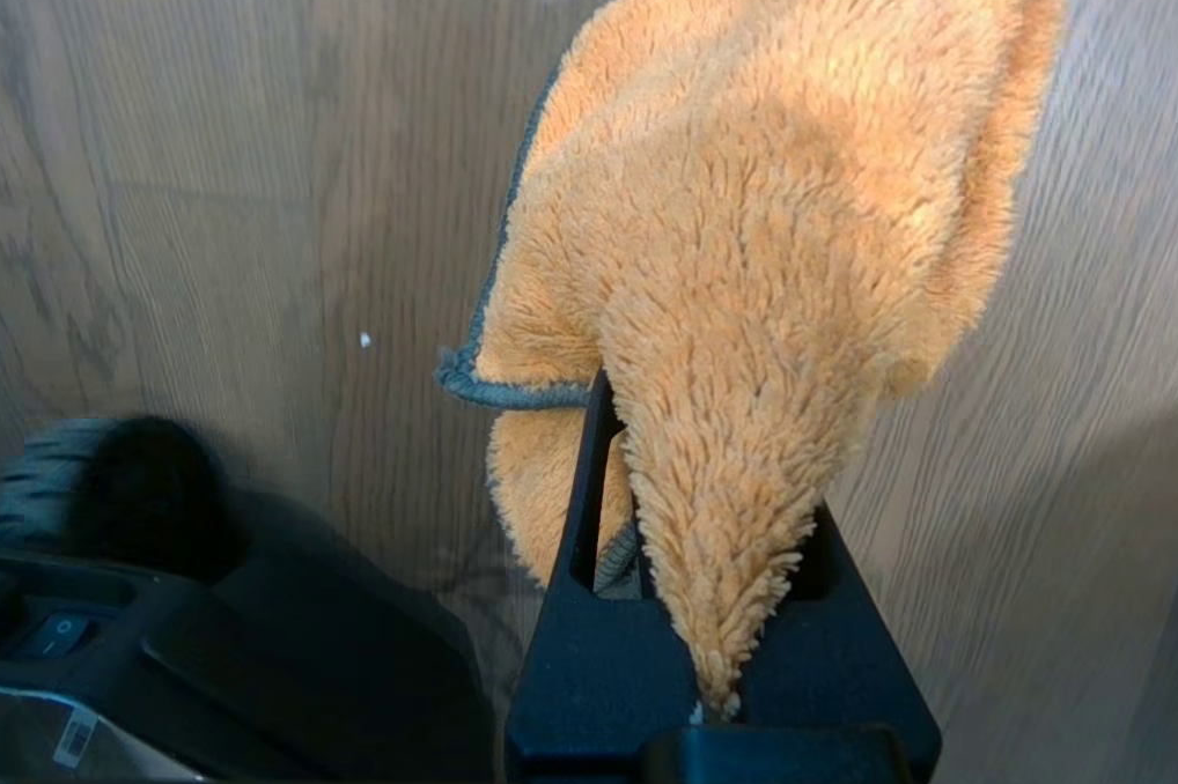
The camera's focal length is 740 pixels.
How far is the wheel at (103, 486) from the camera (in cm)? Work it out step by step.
True span ≈ 14.2 cm
Opposite edges: (5, 469), (225, 507)
Apparent span = sqrt((225 - 5)^2 + (507 - 469)^2) = 223 px
Depth = focal length * true span / apparent span = 740 * 14.2 / 223 = 47.1 cm
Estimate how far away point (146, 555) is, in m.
0.447
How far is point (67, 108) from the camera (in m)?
0.436
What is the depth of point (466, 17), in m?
0.403
